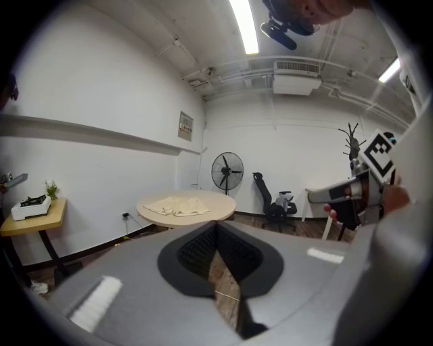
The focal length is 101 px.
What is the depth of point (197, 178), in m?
2.427
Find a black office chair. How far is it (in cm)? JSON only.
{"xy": [263, 192], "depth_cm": 166.6}
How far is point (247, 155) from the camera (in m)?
2.154
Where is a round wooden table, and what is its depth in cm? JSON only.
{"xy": [223, 202], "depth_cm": 94.9}
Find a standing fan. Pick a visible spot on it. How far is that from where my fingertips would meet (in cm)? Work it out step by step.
Where the fingertips would meet: pixel (224, 218), depth ≈ 11.0 cm
Standing fan: pixel (228, 173), depth ≈ 195.4 cm
Forward = object depth − fingertip depth = 195.4 − 11.0 = 184.4 cm
Right of the fingertips ≈ 19.2 cm
Down from the fingertips ≈ -1.6 cm
Distance = √(forward² + right² + down²) = √(184.4² + 19.2² + (-1.6)²) = 185.4 cm
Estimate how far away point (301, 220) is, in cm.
168.8
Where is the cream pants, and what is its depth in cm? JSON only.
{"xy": [177, 205], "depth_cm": 80.9}
